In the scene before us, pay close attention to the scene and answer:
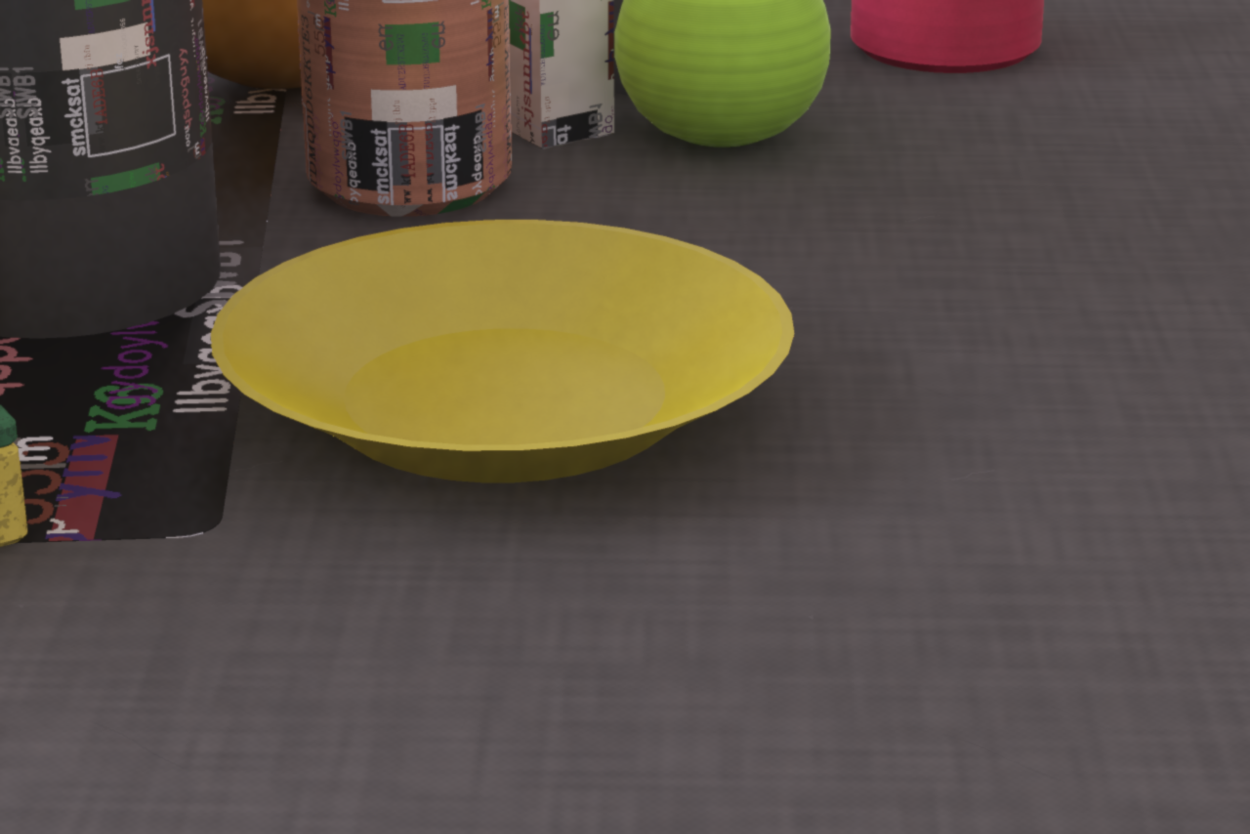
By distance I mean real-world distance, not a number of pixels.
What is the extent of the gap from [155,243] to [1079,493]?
0.860 feet

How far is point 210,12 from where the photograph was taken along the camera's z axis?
2.872 ft

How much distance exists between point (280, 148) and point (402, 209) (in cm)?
8.0

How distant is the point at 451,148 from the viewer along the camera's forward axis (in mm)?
793

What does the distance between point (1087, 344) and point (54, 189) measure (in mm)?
281

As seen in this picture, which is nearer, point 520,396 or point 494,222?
point 520,396

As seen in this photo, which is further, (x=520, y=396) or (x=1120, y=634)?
(x=520, y=396)

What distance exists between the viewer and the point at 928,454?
655 millimetres

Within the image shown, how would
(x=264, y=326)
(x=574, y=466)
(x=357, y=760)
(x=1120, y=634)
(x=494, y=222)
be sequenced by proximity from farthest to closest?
1. (x=494, y=222)
2. (x=264, y=326)
3. (x=574, y=466)
4. (x=1120, y=634)
5. (x=357, y=760)

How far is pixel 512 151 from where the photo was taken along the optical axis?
0.858 meters

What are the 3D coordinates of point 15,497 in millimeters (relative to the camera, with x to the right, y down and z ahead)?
(-140, 19, 606)

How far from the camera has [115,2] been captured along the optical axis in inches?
27.16

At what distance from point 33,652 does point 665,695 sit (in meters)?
0.137

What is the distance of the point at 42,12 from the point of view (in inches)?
26.85

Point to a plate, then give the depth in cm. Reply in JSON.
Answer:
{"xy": [502, 344], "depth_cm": 70.7}

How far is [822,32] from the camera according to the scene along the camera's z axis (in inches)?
33.12

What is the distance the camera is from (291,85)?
2.962ft

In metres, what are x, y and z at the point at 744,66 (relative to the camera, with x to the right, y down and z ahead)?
(0.037, -0.109, 0.824)
